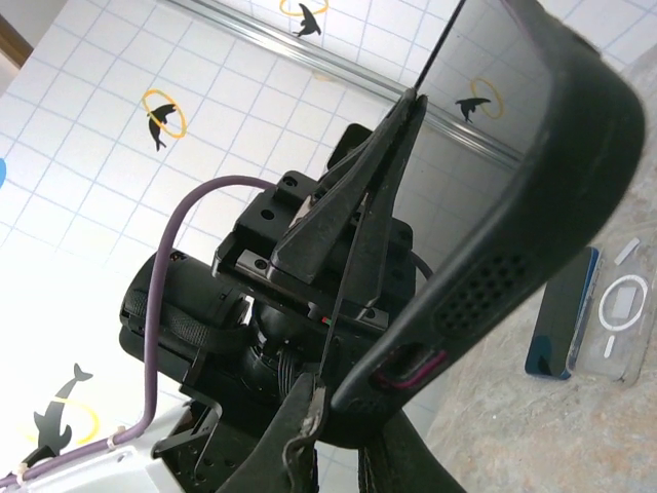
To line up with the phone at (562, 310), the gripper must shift right.
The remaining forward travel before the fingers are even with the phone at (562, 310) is 29.2 centimetres.
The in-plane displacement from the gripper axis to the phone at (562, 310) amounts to 24.4 centimetres to the right and 17.9 centimetres down.
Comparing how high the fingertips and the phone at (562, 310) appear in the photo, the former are lower.
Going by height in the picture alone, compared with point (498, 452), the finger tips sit higher.
